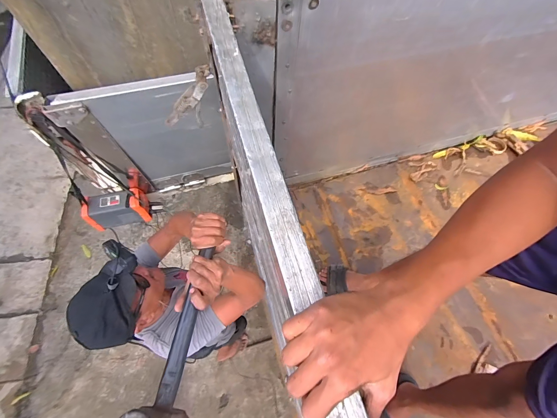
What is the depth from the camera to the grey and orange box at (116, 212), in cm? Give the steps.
Opposite edges: (81, 217), (149, 203)
Physical size across the line of sight ≈ 31.1 cm
Size in pixels = √((149 − 81)² + (217 − 203)²) = 69 px
Focal length ≈ 270 px
Depth = focal length × physical size / size in pixels = 270 × 31.1 / 69 = 121.7 cm
